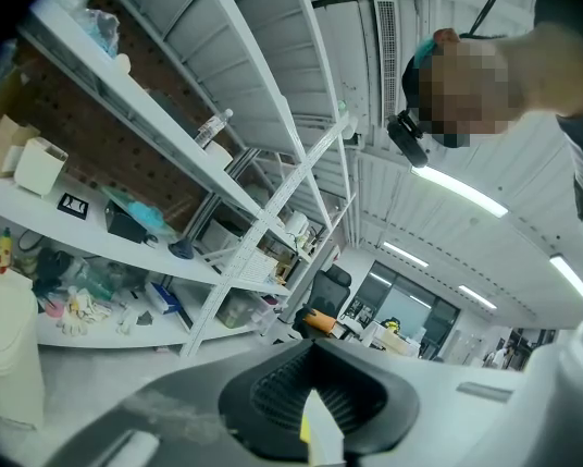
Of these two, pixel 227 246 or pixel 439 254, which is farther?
pixel 439 254

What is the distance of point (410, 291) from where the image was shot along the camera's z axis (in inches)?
162.11

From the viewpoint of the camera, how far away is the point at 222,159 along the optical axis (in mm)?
599

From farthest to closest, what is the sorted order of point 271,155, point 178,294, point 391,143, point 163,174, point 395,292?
point 395,292 > point 391,143 > point 271,155 > point 178,294 > point 163,174

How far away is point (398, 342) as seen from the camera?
1740 millimetres

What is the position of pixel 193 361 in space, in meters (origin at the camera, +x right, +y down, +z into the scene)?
(-0.618, 0.746, 0.742)

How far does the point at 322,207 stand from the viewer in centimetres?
137.2

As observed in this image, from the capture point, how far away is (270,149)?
1.047m

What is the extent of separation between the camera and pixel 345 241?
197.67 inches

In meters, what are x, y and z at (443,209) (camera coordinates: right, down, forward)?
(2.329, -0.453, 1.970)

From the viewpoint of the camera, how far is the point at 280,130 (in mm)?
806

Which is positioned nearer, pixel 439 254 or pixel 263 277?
pixel 263 277

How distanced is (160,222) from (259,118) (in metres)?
0.701

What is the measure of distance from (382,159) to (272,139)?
163.4cm

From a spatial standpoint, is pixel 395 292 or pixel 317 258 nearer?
pixel 317 258

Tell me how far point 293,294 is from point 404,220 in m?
2.603

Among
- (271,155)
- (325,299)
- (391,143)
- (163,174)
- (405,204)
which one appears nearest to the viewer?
(163,174)

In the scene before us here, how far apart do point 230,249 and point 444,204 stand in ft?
9.314

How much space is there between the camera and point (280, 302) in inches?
61.49

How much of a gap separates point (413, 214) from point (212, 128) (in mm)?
3216

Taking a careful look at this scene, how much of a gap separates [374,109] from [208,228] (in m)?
1.926

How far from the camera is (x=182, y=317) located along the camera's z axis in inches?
33.70

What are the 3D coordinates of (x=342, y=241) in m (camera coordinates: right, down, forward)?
(1.496, 0.210, 4.723)
